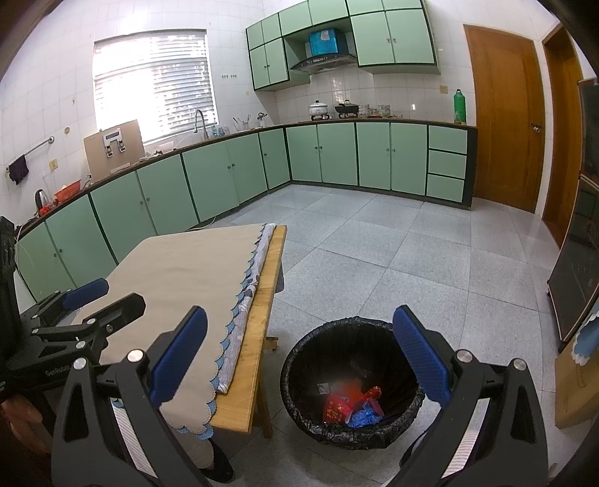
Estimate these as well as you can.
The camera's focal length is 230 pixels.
Where along the depth axis is point x=164, y=384, counting from the camera?
roughly 0.07 m
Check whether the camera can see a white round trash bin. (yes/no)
no
Any idea how far point x=241, y=197 is from the wooden table at x=262, y=330?
roughly 2.10 m
I want to know how far point x=383, y=63 is from the camera.
roughly 1.54 m
black-lined trash bin visible? (yes/no)
yes
